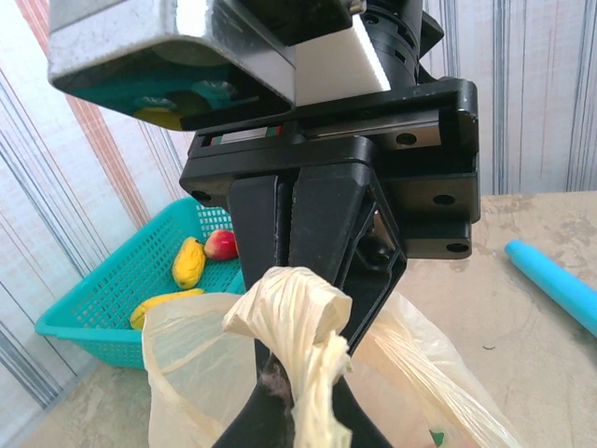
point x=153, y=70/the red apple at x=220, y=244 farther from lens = the red apple at x=220, y=244
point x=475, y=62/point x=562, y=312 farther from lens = point x=475, y=62
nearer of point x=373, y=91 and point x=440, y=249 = point x=373, y=91
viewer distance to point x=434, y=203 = 12.3 cm
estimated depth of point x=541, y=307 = 40.7 cm
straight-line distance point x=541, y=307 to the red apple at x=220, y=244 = 47.6 cm
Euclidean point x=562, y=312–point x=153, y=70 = 47.6 cm
